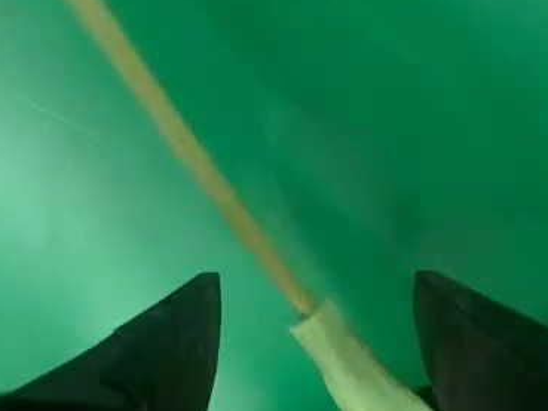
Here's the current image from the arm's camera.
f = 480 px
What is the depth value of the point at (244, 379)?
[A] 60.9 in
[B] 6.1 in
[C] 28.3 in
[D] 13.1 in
[B]
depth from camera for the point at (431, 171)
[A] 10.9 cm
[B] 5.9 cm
[A]
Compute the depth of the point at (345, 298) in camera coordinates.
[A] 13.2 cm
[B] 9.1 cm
[A]
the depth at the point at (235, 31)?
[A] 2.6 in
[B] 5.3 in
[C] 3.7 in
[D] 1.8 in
[C]
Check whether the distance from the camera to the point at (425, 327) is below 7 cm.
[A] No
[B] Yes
[A]
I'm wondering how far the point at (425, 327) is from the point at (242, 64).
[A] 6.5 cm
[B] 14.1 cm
[A]
